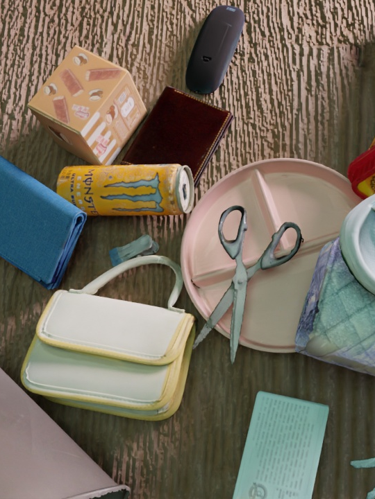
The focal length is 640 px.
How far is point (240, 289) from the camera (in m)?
0.685
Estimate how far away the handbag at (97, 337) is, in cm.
68.6
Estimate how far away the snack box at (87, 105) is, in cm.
75.0
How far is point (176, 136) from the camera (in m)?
0.766
